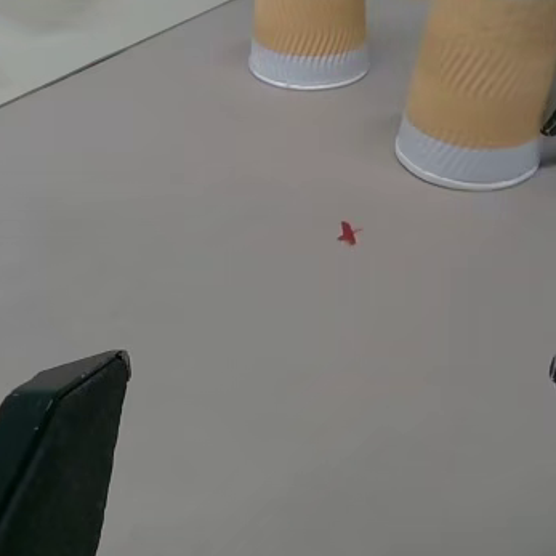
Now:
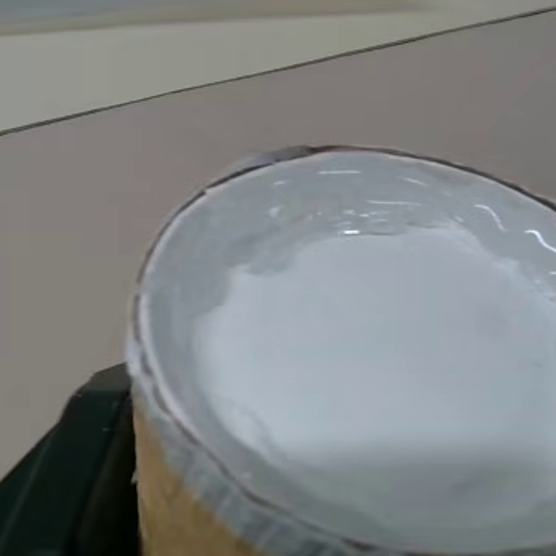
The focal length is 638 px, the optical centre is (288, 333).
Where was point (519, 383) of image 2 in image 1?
out of view
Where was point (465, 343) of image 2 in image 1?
out of view
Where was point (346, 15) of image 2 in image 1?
out of view
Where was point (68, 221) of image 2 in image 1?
out of view
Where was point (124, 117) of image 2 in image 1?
out of view
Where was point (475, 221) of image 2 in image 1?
out of view
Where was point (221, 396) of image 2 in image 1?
out of view
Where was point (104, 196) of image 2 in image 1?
out of view
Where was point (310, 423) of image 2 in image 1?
out of view
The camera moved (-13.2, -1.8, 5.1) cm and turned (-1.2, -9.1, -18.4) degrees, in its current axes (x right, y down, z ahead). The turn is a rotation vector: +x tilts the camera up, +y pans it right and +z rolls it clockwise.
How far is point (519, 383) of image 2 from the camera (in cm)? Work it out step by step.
Same point in image 1: out of view, so can't triangulate
Estimated depth ≈ 6.6 cm
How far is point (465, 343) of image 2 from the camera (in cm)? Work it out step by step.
Same point in image 1: out of view, so can't triangulate
Estimated depth ≈ 6.7 cm
